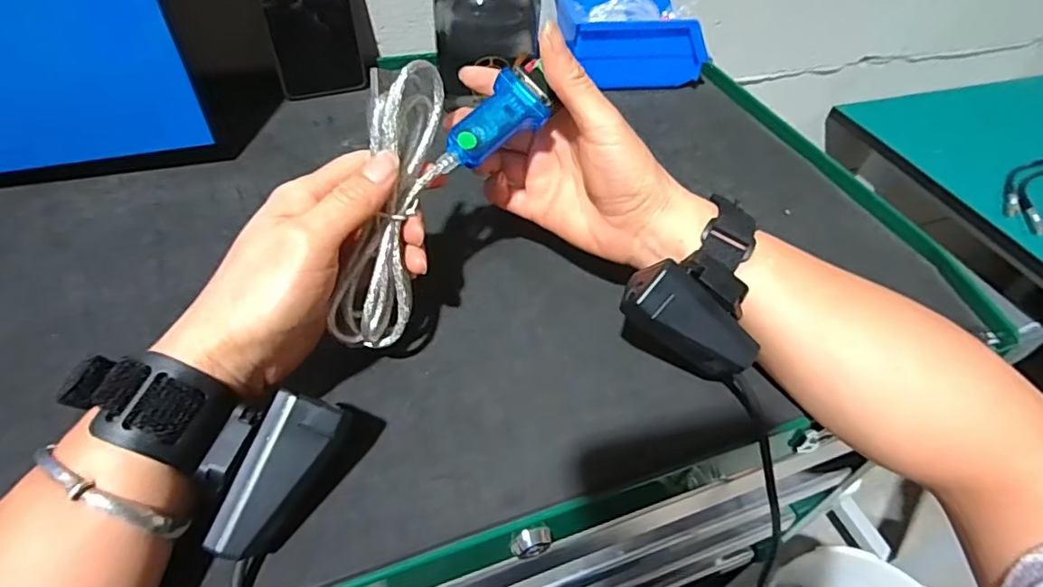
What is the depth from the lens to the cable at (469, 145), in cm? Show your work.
Edges: (429, 61), (377, 350)
True size across the line of sight ≈ 15.0 cm
Size in pixels = √((429 - 377)² + (350 - 61)²) = 294 px
Focal length ≈ 560 px
Depth = focal length · true size / size in pixels = 560 · 15.0 / 294 = 28.6 cm
